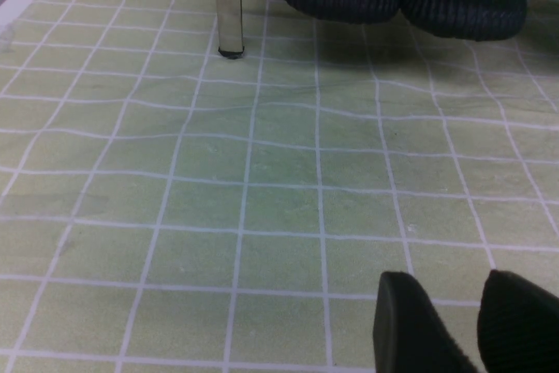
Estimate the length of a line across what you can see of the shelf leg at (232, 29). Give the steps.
Real size ≈ 2.2 cm
Edge pixels: (217, 30), (242, 29)
Size in the image = sqrt((242 - 217)^2 + (30 - 29)^2) = 25 px
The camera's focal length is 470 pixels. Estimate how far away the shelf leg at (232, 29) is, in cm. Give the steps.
Depth = focal length * real size / size in the image = 470 * 2.2 / 25 = 41.4 cm
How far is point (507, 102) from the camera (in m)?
0.393
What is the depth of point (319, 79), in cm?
40.6
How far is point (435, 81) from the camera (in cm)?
41.1
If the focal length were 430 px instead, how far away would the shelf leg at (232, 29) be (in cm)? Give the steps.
Depth = focal length * real size / size in the image = 430 * 2.2 / 25 = 37.8 cm
